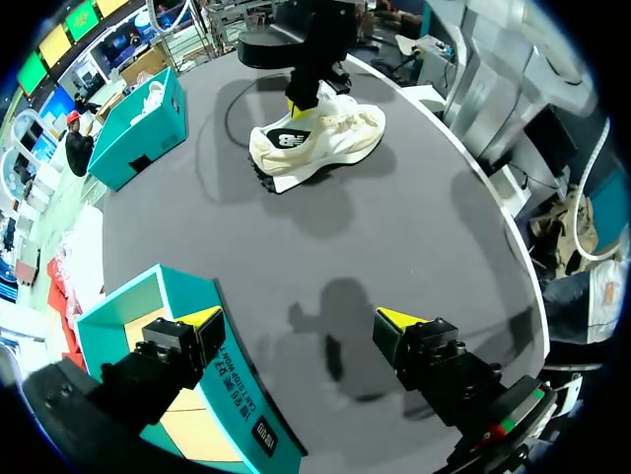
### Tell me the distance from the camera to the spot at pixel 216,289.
~326 millimetres

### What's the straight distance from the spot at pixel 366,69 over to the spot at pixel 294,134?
~505 millimetres

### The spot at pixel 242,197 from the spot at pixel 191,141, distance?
~263 millimetres

